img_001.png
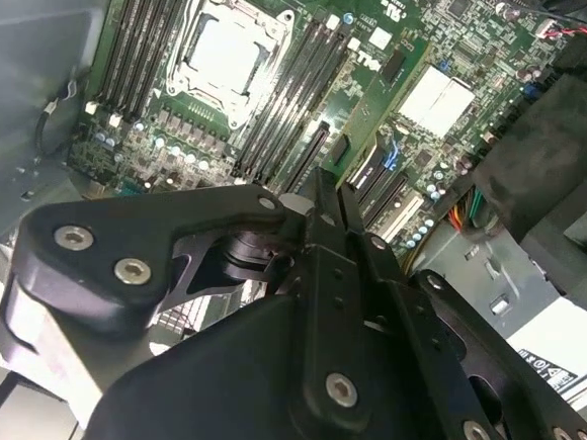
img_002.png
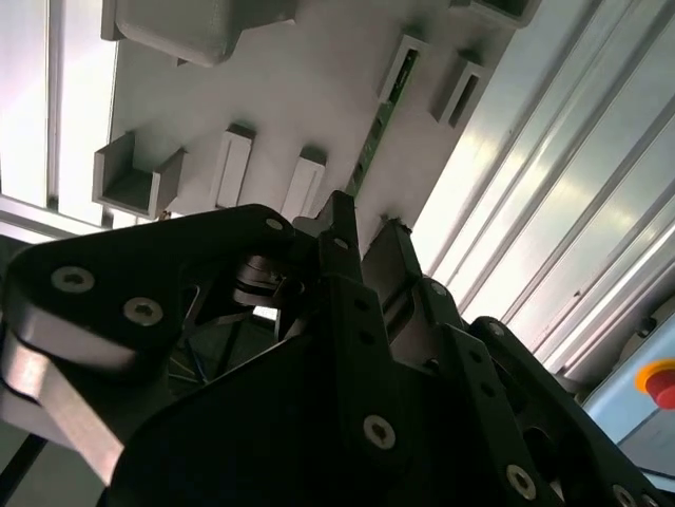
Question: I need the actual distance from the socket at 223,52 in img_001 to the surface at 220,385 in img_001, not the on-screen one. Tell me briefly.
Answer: It comes to 28.6 centimetres.

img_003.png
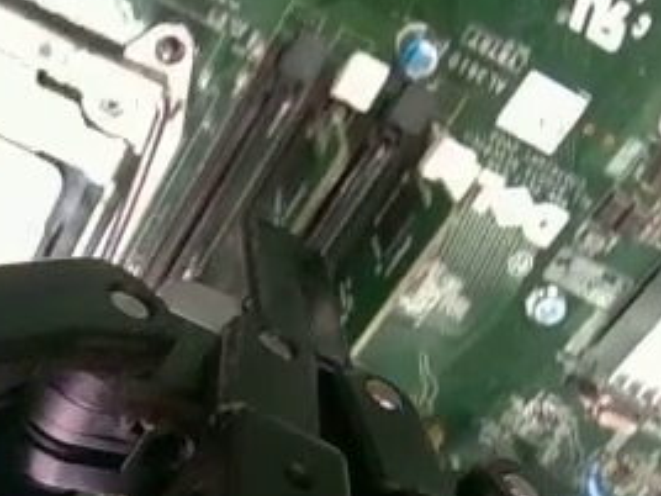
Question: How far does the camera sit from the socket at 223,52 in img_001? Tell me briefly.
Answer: Approximately 30.1 centimetres.

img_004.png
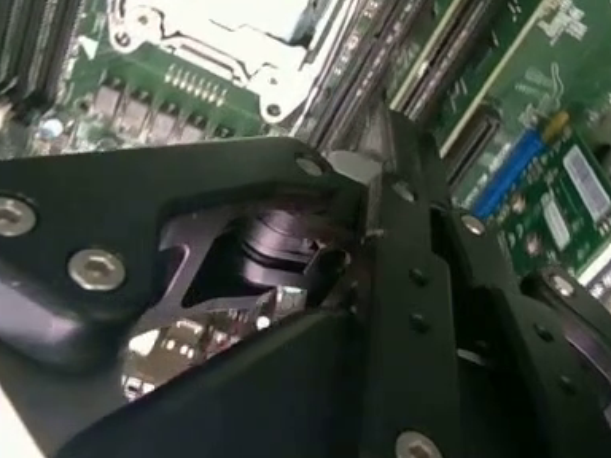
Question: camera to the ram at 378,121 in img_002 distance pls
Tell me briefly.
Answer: About 25.1 centimetres.

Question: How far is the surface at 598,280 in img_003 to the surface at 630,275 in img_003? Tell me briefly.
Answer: About 0.6 centimetres apart.

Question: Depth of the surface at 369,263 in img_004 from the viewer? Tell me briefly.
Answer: That's 9.5 centimetres.

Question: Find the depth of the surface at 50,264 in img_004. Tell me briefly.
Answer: Estimated at 7.2 centimetres.

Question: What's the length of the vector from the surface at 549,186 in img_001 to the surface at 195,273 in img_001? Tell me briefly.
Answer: About 23.0 centimetres apart.

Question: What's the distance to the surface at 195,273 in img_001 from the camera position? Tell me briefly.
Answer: Looks like 10.3 centimetres.

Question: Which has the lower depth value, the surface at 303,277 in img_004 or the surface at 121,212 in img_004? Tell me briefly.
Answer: It looks like the surface at 121,212 in img_004 is nearer.

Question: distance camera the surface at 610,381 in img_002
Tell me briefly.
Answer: The surface at 610,381 in img_002 sits about 32.7 centimetres away.

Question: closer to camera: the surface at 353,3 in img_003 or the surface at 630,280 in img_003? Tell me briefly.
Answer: The nearer one is the surface at 353,3 in img_003.

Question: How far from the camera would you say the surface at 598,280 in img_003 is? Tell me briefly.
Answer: Somewhere near 20.9 centimetres.

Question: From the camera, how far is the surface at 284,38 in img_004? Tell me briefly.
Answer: About 20.4 centimetres from the camera.

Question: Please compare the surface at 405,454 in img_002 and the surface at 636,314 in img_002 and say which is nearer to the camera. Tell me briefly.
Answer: I'd say the surface at 405,454 in img_002.

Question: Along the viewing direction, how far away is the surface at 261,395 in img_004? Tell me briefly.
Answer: Somewhere near 7.2 centimetres.

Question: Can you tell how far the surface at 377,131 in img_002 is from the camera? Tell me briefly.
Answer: 25.5 centimetres.

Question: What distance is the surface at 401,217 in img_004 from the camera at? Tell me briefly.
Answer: Looks like 11.5 centimetres.

